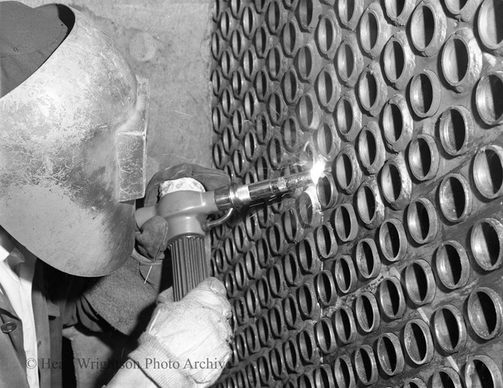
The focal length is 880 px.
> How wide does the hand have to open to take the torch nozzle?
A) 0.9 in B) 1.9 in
A)
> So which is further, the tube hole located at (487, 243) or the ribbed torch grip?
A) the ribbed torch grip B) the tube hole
A)
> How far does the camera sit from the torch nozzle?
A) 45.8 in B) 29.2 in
A)
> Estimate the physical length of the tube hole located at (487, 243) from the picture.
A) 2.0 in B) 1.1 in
A)
